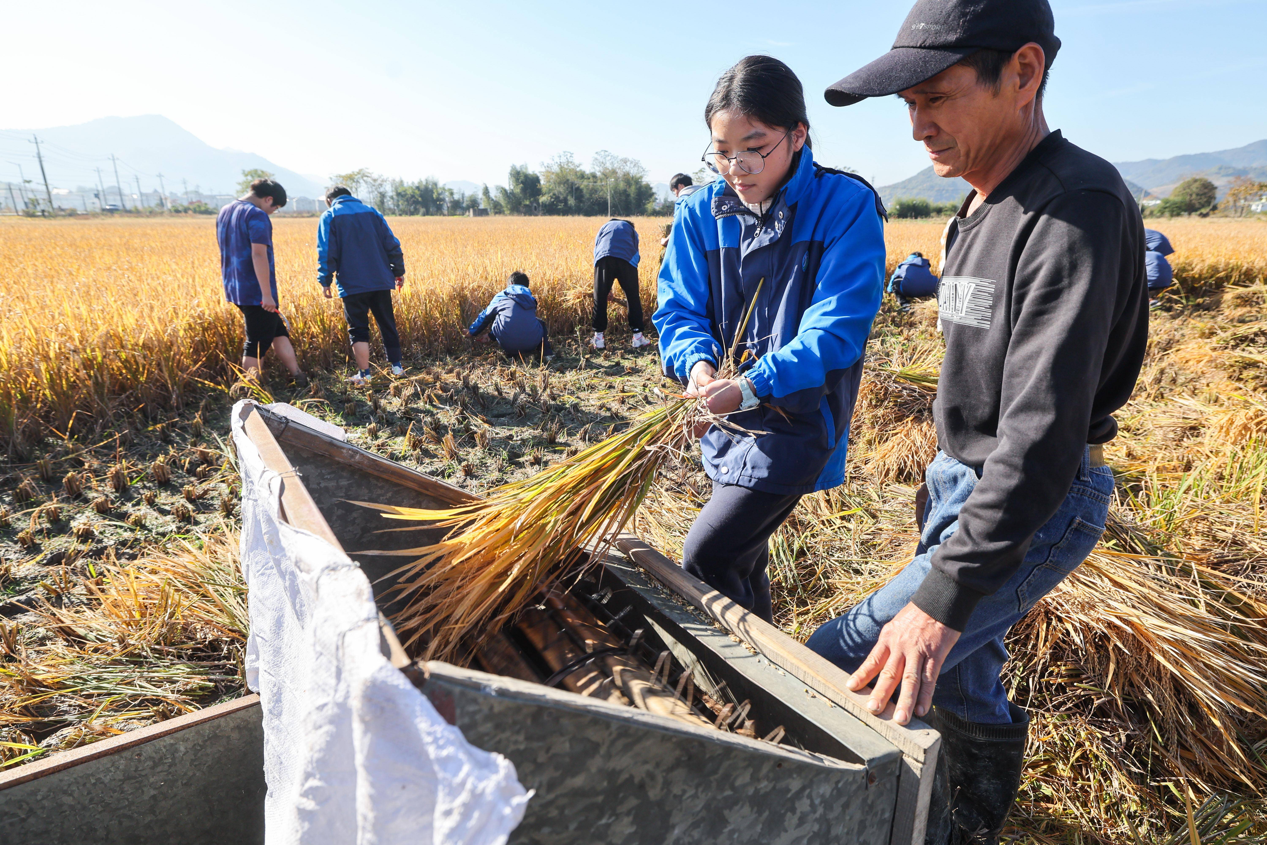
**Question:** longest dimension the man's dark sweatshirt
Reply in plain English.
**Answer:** 62 cm, roughly.

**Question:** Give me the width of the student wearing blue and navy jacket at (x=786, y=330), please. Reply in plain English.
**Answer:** Looks like 40 cm.

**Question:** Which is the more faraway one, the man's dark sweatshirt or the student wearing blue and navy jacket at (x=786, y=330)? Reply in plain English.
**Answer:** Farther: the student wearing blue and navy jacket

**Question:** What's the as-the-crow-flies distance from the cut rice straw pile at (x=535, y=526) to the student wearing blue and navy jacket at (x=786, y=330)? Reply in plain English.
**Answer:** Close to 59 cm.

